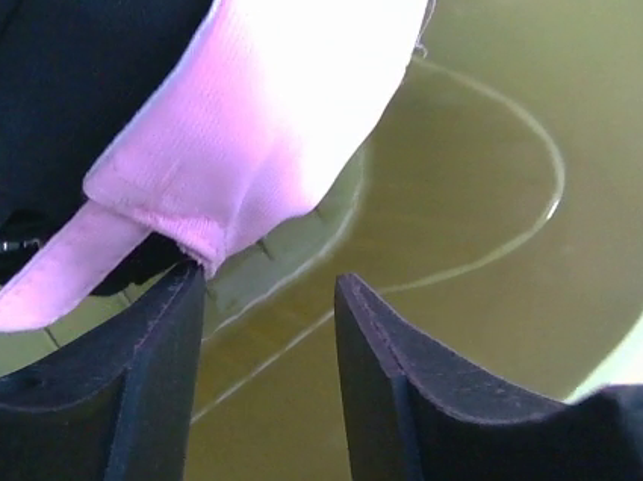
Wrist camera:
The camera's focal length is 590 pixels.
> Measure the straight-line distance from the surface at x=37, y=165 to the surface at x=621, y=280. Tell me briefly.
They're about 0.155 metres apart.
> Checking: how far is the surface at x=182, y=0 from my camera right now? Tell me briefly.
It's 0.093 metres away.
> What's the camera depth reading for the surface at x=534, y=112? Tell me briefly.
That's 0.212 metres.
> From this vantage point, how far off is the surface at x=37, y=165? Tell me briefly.
Looks like 0.107 metres.
> Find the distance between the surface at x=245, y=465 and the camera. Tell me briefly.
Approximately 0.188 metres.
> is the surface at x=480, y=286 behind the surface at x=201, y=31 depth-wise
Return a boolean.
true
